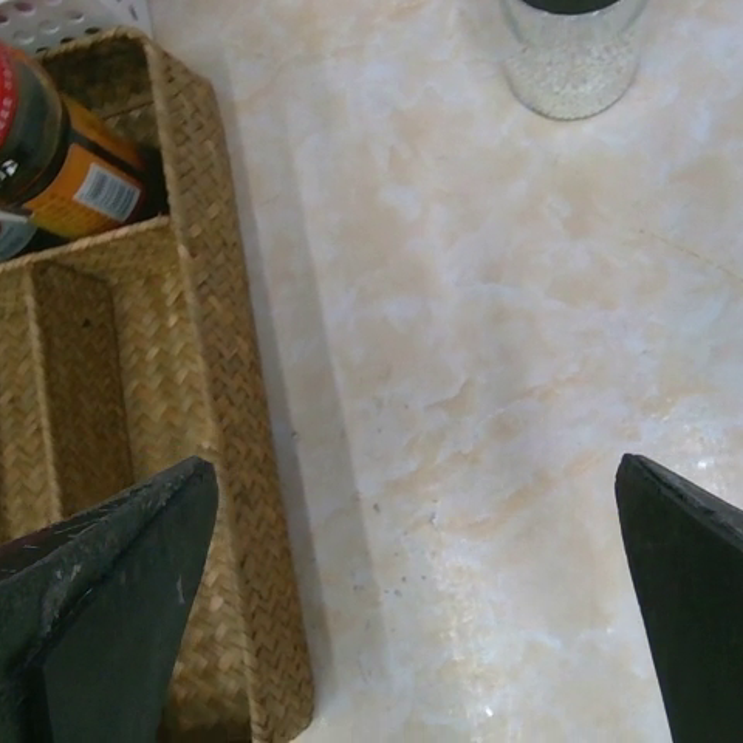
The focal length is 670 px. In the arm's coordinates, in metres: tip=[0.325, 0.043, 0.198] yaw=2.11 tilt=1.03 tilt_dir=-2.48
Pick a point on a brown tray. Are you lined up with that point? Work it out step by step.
Brown tray: pixel (2, 390)
Spot straight below the gripper: (498, 474)
Gap right in the image ~ -0.284 m
Gap up in the image ~ 0.046 m
Image right, in the arm's axes = (cos(yaw), sin(yaw)) = (cos(2.11), sin(2.11)) = (-0.513, 0.858)
Image up, in the arm's axes = (-sin(yaw), cos(yaw)) = (-0.858, -0.513)
Move = gap right * image right + gap up * image up = -0.284 * (-0.513, 0.858) + 0.046 * (-0.858, -0.513) = (0.106, -0.267) m
Goal = tip + move = (0.325, 0.043) + (0.106, -0.267) = (0.431, -0.224) m
Distance to move = sqrt(0.106**2 + (-0.267)**2) = 0.287 m
Lined up (within 0.02 m)? 0.287 >= 0.02, so no
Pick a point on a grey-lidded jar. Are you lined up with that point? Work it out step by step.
Grey-lidded jar: pixel (571, 61)
Spot straight below the gripper: (498, 474)
Gap right in the image ~ 0.039 m
Gap up in the image ~ 0.175 m
Image right, in the arm's axes = (cos(yaw), sin(yaw)) = (cos(2.11), sin(2.11)) = (-0.513, 0.858)
Image up, in the arm's axes = (-sin(yaw), cos(yaw)) = (-0.858, -0.513)
Move = gap right * image right + gap up * image up = 0.039 * (-0.513, 0.858) + 0.175 * (-0.858, -0.513) = (-0.170, -0.056) m
Goal = tip + move = (0.325, 0.043) + (-0.170, -0.056) = (0.155, -0.013) m
Distance to move = sqrt((-0.170)**2 + (-0.056)**2) = 0.179 m
Lined up (within 0.02 m)? 0.179 >= 0.02, so no
